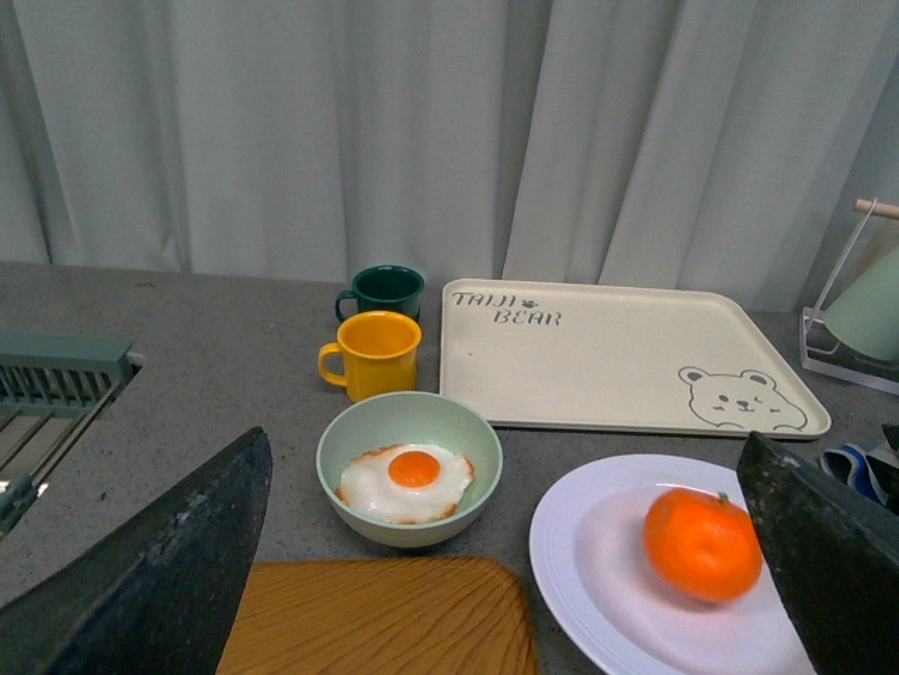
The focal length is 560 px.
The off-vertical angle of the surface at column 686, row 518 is 67 degrees.
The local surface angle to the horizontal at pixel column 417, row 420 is 66 degrees.
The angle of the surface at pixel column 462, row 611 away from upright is 87 degrees.
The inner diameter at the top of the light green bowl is 13.0 cm.
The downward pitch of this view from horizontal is 32 degrees.
